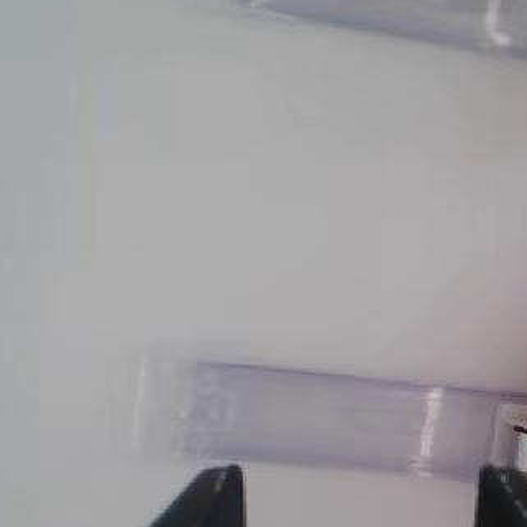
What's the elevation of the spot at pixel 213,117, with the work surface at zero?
0.000 m
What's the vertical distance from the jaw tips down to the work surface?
0.161 m
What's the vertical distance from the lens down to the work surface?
0.277 m
